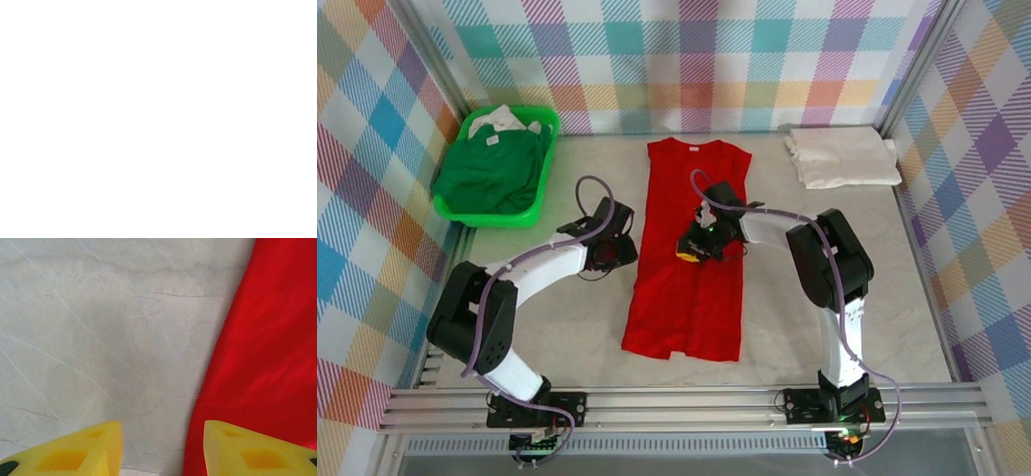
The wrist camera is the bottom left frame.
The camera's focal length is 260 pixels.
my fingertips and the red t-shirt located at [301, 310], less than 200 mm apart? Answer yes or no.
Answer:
yes
